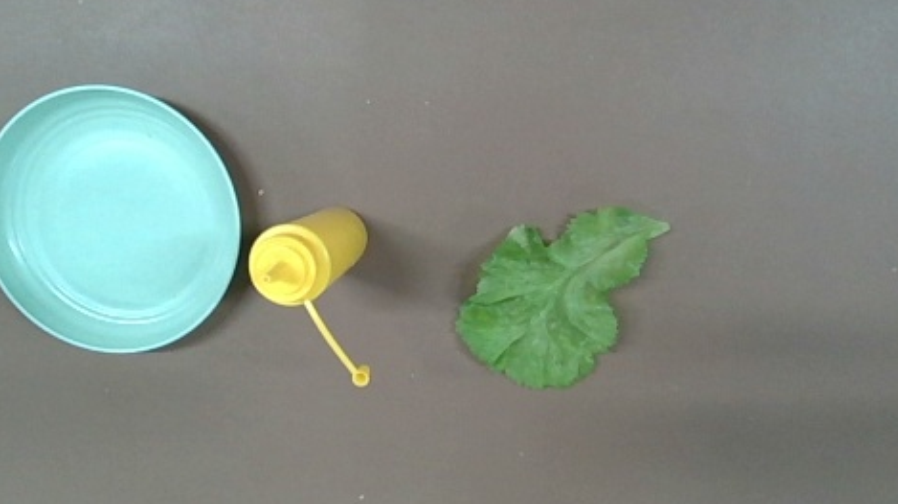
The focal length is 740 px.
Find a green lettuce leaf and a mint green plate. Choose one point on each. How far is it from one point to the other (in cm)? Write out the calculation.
Green lettuce leaf: at (538, 320), depth ≈ 55.8 cm
Mint green plate: at (104, 196), depth ≈ 55.9 cm
Offset in the image plane ≈ 34.2 cm
Depth offset = 55.9 - 55.8 = 0.1 cm
Straight-line distance = sqrt(offset in the image plane^2 + depth offset^2) = sqrt(34.2^2 + 0.1^2) = 34.2 cm
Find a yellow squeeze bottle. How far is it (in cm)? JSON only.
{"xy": [305, 253], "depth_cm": 41.4}
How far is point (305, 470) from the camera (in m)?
0.599
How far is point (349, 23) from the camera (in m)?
0.534
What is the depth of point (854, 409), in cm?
56.9
